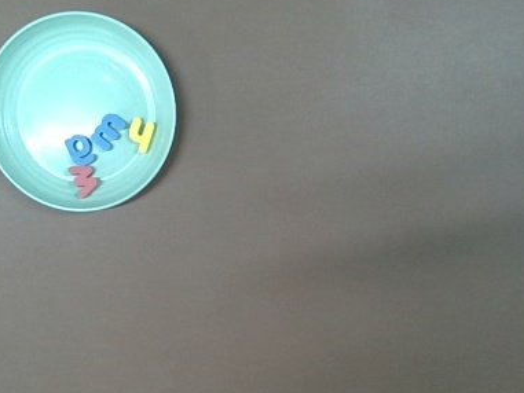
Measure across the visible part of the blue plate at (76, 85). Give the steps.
Real size ≈ 19.8 cm
Edge pixels: (78, 13), (78, 210)
Size in the image = 210 - 13 = 197 px
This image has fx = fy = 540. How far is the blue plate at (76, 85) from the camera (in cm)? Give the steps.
Depth = focal length × real size / size in the image = 540 × 19.8 / 197 = 54.3 cm
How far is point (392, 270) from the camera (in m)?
0.59
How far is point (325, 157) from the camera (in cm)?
57.3
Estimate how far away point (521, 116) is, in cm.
56.5
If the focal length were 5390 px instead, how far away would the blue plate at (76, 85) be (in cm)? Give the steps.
Depth = focal length × real size / size in the image = 5390 × 19.8 / 197 = 541.7 cm
